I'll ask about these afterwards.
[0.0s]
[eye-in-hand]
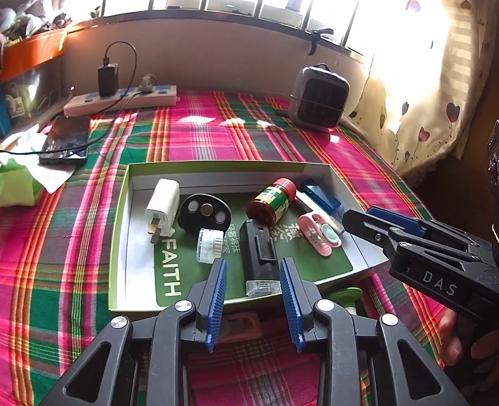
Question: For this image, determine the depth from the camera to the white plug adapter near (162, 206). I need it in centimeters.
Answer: approx. 16.5 cm

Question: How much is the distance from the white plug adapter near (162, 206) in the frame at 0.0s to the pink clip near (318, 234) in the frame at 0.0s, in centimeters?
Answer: approx. 14.5 cm

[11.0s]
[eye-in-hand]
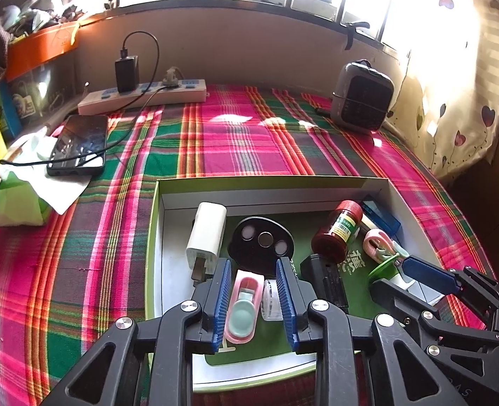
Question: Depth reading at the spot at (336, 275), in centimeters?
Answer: approx. 14.1 cm

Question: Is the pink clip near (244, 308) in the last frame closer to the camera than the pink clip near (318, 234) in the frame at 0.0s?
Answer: yep

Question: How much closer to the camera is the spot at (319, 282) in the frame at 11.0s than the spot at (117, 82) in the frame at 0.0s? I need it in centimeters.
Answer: 21.6 cm

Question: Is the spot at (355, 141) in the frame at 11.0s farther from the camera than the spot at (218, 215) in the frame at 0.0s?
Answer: yep

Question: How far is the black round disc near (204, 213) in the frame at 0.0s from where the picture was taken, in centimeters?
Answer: approx. 18.3 cm

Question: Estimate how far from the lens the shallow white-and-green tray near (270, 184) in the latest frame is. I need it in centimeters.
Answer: approx. 18.7 cm

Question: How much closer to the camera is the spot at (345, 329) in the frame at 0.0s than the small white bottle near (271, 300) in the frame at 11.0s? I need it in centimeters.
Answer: 5.9 cm

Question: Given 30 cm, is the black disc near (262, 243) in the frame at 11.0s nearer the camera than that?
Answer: yep

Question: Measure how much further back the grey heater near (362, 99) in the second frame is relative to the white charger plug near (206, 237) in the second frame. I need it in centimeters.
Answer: approx. 19.6 cm

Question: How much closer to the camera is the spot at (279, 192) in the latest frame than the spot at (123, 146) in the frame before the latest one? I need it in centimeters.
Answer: 6.6 cm

